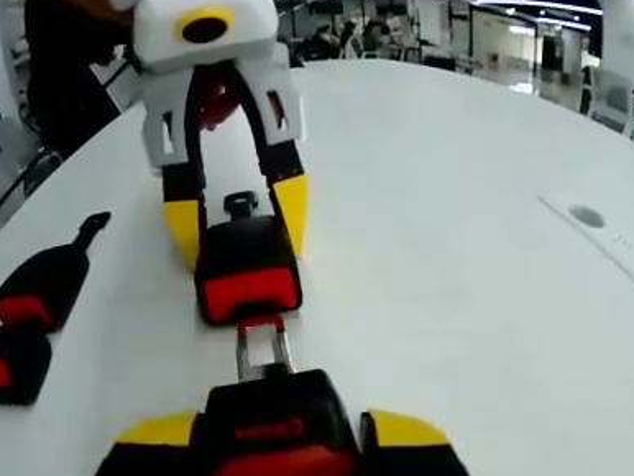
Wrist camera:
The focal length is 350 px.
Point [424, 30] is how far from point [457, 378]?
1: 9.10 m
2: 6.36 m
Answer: 2
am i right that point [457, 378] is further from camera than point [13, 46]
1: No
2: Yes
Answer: 1
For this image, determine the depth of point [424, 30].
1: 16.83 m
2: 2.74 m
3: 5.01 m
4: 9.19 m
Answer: 3
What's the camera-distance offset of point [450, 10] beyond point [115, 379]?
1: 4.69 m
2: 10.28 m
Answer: 1
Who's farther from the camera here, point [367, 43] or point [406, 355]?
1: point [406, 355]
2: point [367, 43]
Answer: 2
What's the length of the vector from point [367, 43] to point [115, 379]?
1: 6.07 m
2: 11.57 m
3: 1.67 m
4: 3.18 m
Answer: 1
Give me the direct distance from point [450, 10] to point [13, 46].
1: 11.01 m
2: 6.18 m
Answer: 2
